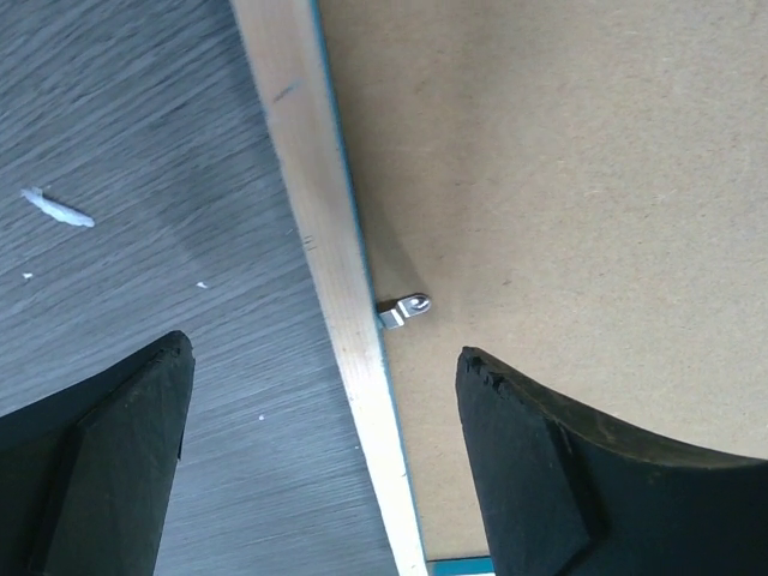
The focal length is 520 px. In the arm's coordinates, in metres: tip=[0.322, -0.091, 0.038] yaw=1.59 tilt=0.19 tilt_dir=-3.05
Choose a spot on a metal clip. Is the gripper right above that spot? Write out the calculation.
Metal clip: pixel (412, 305)
Going straight down, the gripper lands at: (325, 325)
Error right in the image ≈ 0.028 m
Error up in the image ≈ -0.003 m
Image right, in the arm's axes = (cos(yaw), sin(yaw)) = (cos(1.59), sin(1.59)) = (-0.019, 1.000)
Image up, in the arm's axes = (-sin(yaw), cos(yaw)) = (-1.000, -0.019)
Move = error right · image right + error up · image up = 0.028 · (-0.019, 1.000) + (-0.003) · (-1.000, -0.019) = (0.002, 0.028) m
Goal = tip + move = (0.322, -0.091) + (0.002, 0.028) = (0.324, -0.063) m
Length of the move = √(0.002² + 0.028²) = 0.028 m
Lined up (within 0.02 m)? 0.028 ≥ 0.02, so no
